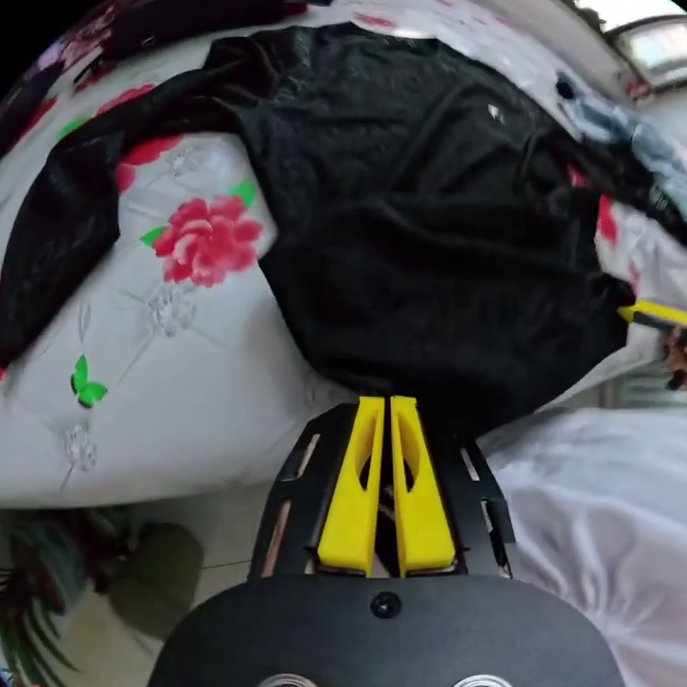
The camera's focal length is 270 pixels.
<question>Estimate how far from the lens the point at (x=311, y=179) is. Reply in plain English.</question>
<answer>Estimated at 20.7 cm.</answer>
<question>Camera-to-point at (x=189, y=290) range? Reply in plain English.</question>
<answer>Estimated at 17.2 cm.</answer>
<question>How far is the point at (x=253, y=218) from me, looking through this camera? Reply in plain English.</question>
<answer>19.2 cm or so.</answer>
